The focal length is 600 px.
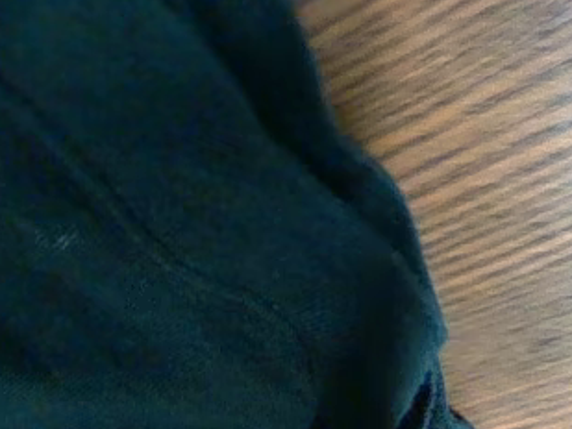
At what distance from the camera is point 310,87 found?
7.2 cm

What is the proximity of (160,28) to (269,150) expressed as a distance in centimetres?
1.9

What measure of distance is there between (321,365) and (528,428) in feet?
0.112

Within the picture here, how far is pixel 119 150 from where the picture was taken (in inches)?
3.20

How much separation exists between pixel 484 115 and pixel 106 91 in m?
0.047

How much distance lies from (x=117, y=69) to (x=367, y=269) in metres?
0.041

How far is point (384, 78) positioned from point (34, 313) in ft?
0.213

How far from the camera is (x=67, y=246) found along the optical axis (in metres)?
0.090

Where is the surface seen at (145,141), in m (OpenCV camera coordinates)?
(-0.018, -0.009, 0.080)

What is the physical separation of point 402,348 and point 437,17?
0.045 metres

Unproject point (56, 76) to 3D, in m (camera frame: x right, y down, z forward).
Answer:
(-0.028, -0.017, 0.079)

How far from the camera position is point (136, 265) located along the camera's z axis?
8.9 cm

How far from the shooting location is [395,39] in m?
0.068

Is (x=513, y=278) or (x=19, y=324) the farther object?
(x=19, y=324)

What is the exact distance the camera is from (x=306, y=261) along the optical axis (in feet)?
0.269

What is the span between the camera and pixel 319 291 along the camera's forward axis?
0.275 feet

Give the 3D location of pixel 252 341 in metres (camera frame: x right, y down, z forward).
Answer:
(-0.005, 0.019, 0.091)

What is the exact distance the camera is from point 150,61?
7.5cm

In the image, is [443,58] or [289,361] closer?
[443,58]

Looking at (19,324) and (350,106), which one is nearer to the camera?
(350,106)

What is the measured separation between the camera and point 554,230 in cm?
7.4
